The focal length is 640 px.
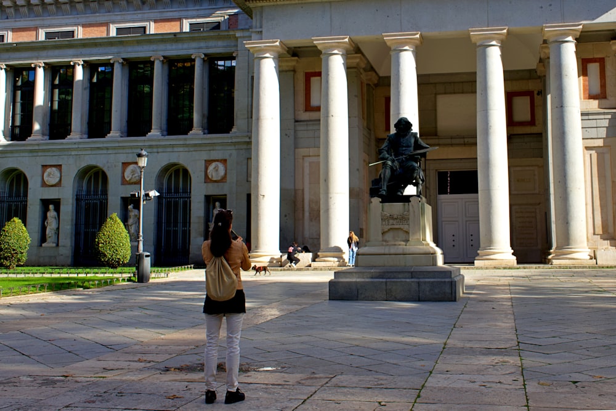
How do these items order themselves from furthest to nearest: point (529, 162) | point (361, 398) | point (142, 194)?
point (529, 162)
point (142, 194)
point (361, 398)

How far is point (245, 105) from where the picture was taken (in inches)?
1443

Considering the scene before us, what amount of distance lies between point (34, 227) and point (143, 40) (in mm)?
13077

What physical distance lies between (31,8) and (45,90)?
5.64 metres

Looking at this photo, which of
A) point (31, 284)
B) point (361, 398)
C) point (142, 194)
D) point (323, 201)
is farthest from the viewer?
point (323, 201)

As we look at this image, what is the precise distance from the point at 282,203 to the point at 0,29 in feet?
74.6

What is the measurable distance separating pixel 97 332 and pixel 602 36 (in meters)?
29.6

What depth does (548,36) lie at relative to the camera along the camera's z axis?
28016 millimetres

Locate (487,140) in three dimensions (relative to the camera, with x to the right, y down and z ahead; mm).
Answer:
(7819, -2843, 27719)

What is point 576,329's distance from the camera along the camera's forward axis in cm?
934

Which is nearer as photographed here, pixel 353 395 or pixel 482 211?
pixel 353 395

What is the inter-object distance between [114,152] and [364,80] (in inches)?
605

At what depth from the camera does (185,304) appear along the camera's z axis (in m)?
14.1

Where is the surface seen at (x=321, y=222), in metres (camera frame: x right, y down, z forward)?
(0.61, 0.80, 29.45)

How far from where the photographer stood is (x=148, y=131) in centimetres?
3900

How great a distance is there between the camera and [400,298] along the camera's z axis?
13820 millimetres

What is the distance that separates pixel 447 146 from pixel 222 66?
14.3 meters

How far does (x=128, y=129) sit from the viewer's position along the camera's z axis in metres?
39.2

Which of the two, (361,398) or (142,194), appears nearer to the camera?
(361,398)

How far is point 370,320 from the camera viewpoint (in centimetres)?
1066

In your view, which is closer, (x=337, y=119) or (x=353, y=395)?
(x=353, y=395)

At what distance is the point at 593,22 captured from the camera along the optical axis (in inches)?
1085

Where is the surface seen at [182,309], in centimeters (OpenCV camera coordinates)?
(-262, 215, 1323)
